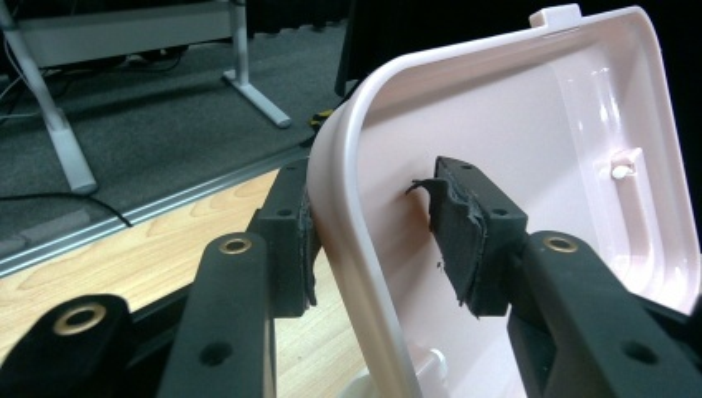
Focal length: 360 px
Q1. Find the depth of the spot at (338, 304). No need to be exact.
A1. Roughly 12 in.

Q2. Pick the nearer of the spot at (623, 261) and the spot at (90, 98).
A2. The spot at (623, 261).

Q3. How do the spot at (383, 320) and the spot at (550, 178) compare, which is closer to the camera?
A3. The spot at (383, 320).

